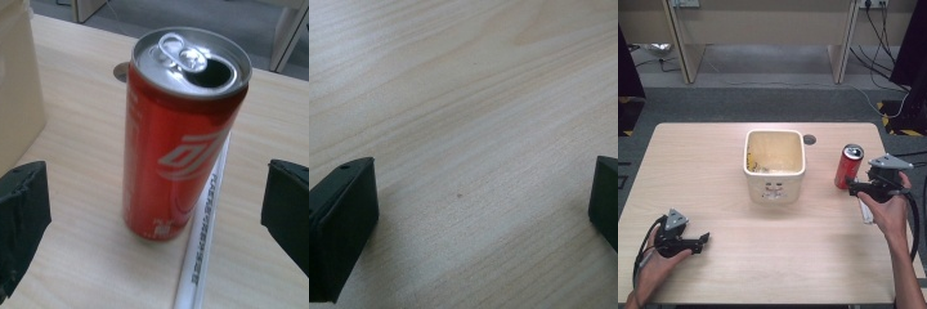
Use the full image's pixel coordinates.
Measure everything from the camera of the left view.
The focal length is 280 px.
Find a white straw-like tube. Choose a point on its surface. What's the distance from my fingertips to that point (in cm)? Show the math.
Where the fingertips would meet: at (152, 176), depth ≈ 11.2 cm
White straw-like tube: at (202, 225), depth ≈ 22.5 cm
Ahead = object depth - fingertip depth = 22.5 - 11.2 = 11.3 cm
Right of the fingertips ≈ 5.0 cm
Down from the fingertips ≈ 4.9 cm
Straight-line distance = √(ahead² + right² + down²) = √(11.3² + 5.0² + 4.9²) = 13.3 cm
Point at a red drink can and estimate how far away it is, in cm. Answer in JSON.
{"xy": [180, 135], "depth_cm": 13.1}
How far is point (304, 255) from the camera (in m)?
0.08
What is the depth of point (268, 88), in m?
0.36
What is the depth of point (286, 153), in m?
0.29
